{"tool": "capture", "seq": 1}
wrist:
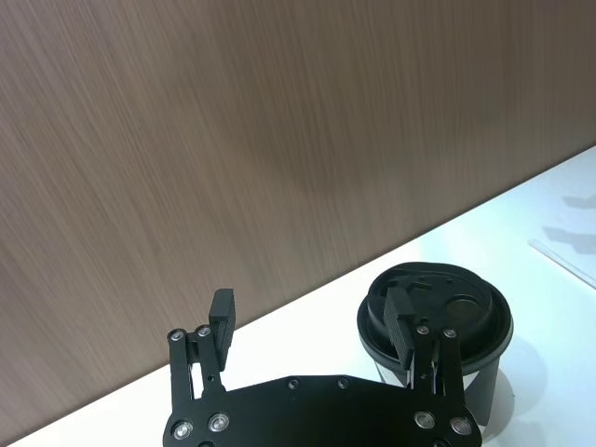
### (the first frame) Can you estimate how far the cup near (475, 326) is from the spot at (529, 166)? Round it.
18 inches

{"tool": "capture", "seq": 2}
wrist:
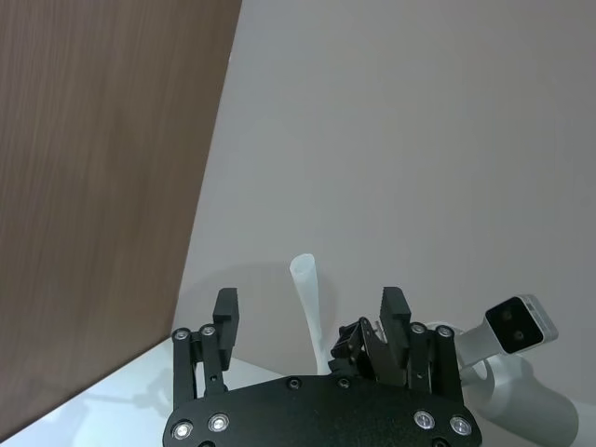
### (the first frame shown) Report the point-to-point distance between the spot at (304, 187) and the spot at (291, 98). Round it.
4 inches

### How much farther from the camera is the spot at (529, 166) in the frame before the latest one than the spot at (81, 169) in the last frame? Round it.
3 inches

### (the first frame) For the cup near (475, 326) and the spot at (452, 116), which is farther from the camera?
the spot at (452, 116)

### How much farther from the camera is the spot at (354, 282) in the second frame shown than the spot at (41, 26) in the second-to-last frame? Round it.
18 inches

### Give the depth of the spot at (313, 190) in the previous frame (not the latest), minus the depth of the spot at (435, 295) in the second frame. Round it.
-11 inches

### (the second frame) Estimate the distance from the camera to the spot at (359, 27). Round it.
27 inches

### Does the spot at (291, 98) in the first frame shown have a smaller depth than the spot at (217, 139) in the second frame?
yes

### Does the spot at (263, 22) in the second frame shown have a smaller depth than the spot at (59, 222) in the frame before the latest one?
no

